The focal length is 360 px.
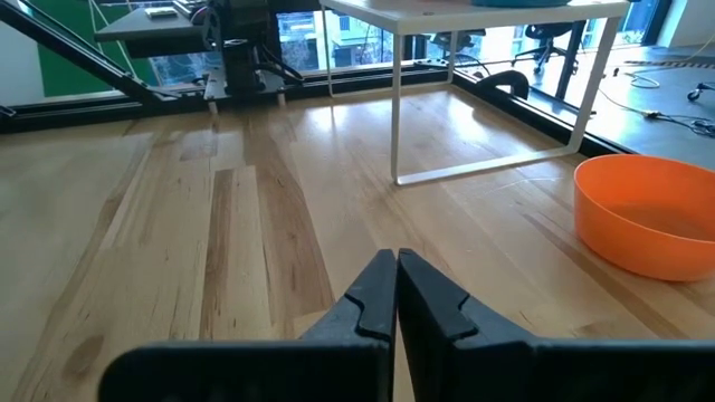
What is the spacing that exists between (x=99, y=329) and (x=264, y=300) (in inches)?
4.11

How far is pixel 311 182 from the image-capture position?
386 mm

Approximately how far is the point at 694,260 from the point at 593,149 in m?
0.20

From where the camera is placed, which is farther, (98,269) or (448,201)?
(448,201)

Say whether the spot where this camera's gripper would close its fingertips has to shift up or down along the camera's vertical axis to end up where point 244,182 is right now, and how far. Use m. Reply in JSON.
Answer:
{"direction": "up", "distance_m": 0.040}

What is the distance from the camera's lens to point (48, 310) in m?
0.25

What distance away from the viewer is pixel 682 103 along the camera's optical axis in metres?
2.69

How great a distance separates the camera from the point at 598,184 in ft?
1.02

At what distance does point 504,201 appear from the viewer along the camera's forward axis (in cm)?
34.5

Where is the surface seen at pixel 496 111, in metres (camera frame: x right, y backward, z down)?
(0.196, -0.547, -0.136)

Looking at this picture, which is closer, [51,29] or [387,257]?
[387,257]

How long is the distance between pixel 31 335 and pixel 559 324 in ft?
1.09

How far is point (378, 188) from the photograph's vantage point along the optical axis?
1.223ft

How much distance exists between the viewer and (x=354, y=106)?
22.91 inches

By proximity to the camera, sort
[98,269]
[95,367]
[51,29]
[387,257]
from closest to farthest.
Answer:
[387,257]
[95,367]
[98,269]
[51,29]

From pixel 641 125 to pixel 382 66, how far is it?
2450 mm

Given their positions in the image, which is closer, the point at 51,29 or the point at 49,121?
the point at 51,29

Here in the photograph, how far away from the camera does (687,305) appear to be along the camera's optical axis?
0.773ft

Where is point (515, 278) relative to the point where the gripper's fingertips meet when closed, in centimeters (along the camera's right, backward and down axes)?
(9.7, -15.3, 3.5)

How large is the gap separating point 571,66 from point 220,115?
10.021 ft

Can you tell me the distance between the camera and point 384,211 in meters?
0.34

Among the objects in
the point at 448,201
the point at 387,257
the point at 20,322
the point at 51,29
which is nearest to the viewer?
the point at 387,257

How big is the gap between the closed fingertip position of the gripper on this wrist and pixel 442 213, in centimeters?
23.0

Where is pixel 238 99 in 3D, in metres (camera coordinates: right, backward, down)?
(-0.196, -0.575, -0.161)

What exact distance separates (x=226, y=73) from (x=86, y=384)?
1.580ft

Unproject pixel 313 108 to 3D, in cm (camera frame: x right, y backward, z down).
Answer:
(-7.9, -57.8, -14.7)

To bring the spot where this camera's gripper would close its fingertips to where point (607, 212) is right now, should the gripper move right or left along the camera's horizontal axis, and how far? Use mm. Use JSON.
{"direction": "right", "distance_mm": 154}
